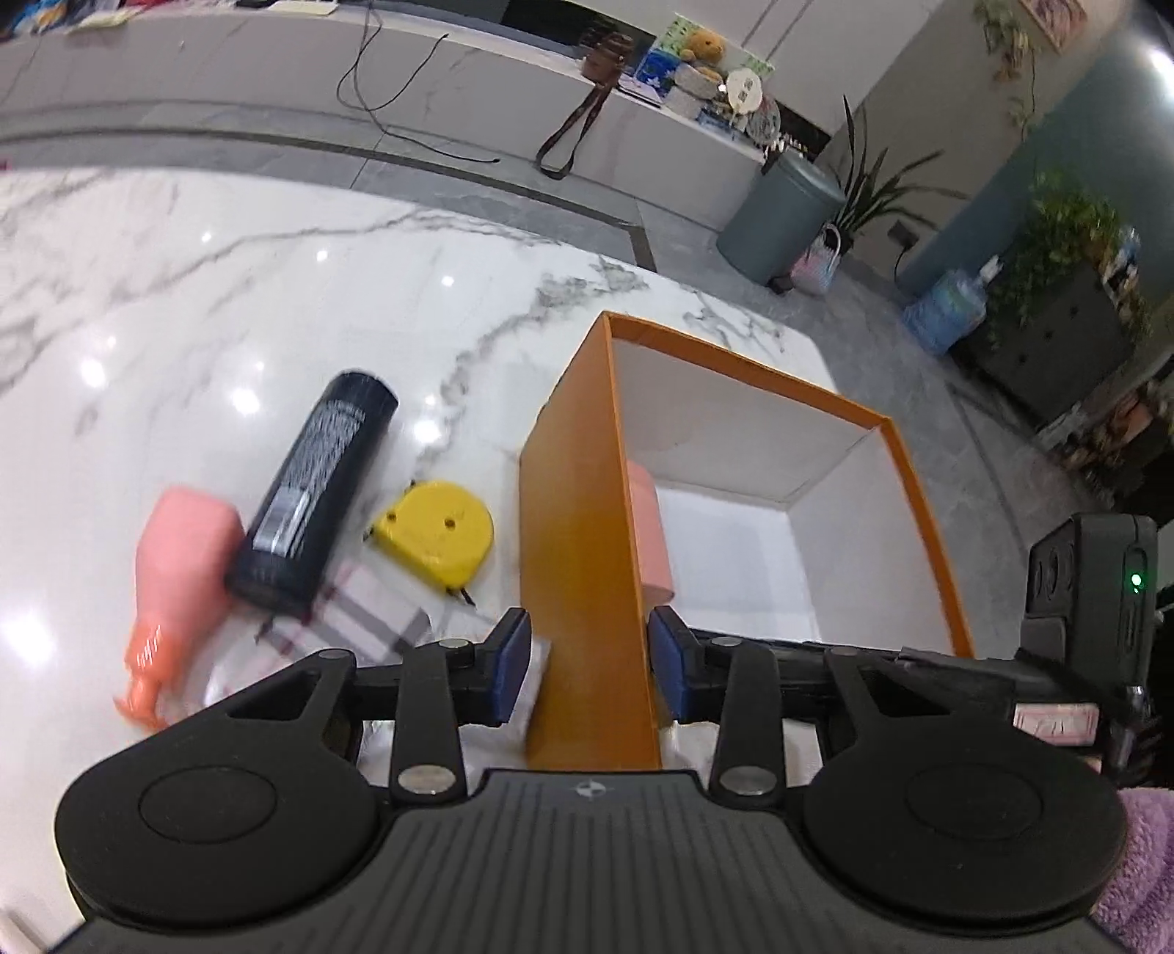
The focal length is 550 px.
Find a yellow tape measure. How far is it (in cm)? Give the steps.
Location: (434, 533)
Endpoints: (394, 501), (484, 561)
Size in pixels = sqrt((484 - 394)^2 + (561 - 501)^2) = 108 px
Actual size ≈ 5.3 cm
Depth = focal length * actual size / size in pixels = 550 * 5.3 / 108 = 27.0 cm
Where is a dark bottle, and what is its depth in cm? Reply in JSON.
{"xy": [316, 492], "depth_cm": 21.9}
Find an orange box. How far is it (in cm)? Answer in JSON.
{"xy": [580, 558], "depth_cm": 21.4}
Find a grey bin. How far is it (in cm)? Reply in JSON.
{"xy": [786, 221], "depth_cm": 141.2}
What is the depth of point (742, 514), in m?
0.381
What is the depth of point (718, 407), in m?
0.301
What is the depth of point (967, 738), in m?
0.058
